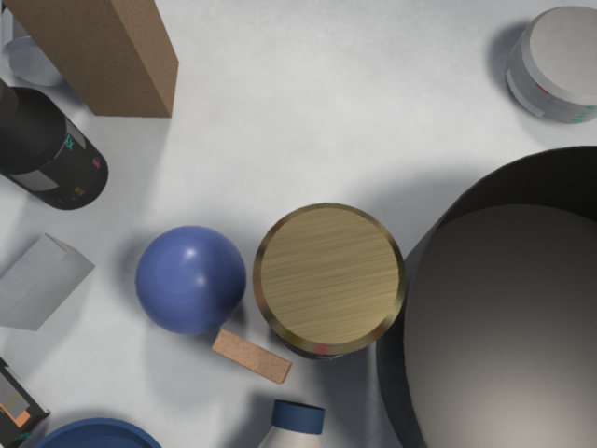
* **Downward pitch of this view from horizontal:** 72 deg
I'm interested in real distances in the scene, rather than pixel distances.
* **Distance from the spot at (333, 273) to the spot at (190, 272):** 9.3 centimetres
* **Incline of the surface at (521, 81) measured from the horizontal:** 90 deg
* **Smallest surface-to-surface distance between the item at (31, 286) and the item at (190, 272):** 4.4 centimetres
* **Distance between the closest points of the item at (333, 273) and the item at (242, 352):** 0.6 centimetres
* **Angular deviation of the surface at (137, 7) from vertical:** 0 deg
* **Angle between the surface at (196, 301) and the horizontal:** 36 deg
